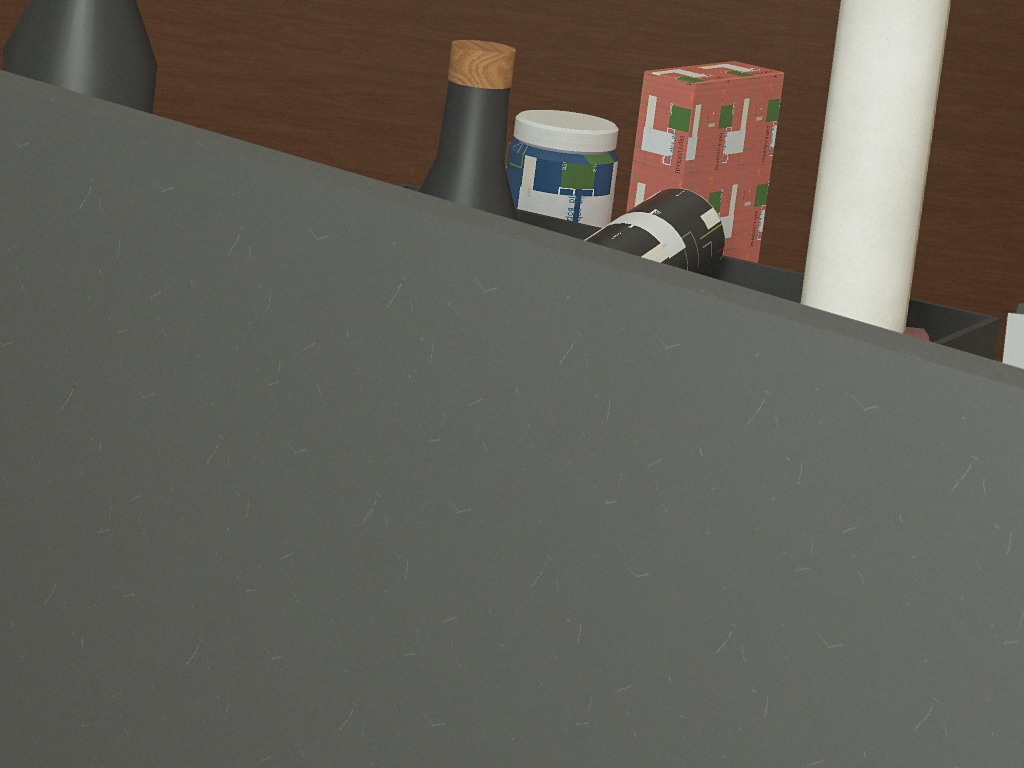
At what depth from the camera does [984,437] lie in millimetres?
919

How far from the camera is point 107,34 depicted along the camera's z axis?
5.452 ft

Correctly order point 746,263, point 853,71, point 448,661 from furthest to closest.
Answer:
1. point 746,263
2. point 853,71
3. point 448,661

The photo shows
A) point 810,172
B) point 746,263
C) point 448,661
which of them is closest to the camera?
point 448,661

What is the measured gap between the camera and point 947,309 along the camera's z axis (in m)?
1.89

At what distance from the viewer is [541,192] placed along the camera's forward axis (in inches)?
81.57

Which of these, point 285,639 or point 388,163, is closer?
point 285,639

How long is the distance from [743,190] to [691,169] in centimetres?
6.3

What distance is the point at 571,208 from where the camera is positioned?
2073mm

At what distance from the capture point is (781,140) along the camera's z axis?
4699 millimetres

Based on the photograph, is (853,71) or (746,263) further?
(746,263)

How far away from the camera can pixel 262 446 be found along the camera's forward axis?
3.594 ft

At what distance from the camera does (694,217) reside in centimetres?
186.2

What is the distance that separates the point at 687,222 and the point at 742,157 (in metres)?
0.17

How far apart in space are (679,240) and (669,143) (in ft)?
0.48

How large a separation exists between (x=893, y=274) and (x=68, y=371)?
0.47m

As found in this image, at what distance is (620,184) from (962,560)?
12.511ft

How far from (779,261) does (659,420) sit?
377.0 centimetres

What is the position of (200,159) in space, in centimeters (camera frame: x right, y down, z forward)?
(-10.0, -7.2, 109.8)

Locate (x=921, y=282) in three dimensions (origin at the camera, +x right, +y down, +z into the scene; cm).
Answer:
(56.6, -14.0, 473.6)

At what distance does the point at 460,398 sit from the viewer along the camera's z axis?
103.8cm

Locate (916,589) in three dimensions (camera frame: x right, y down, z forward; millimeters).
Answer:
(111, 56, 939)
